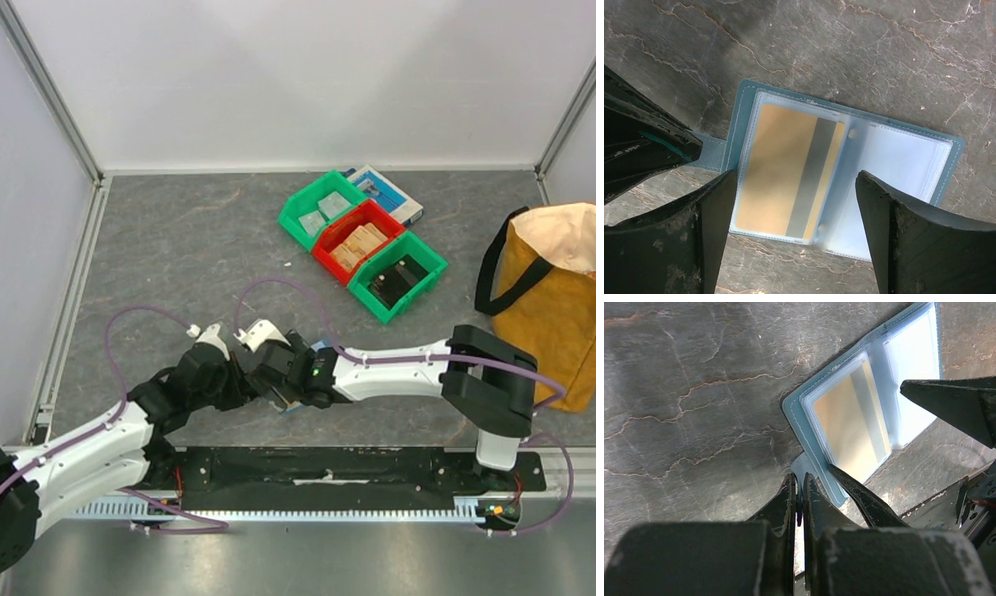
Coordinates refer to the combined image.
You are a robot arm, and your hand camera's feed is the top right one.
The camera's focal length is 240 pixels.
gripper nearer the tan card seen at (775, 165) vs the holder seen at (953, 153) = tan card
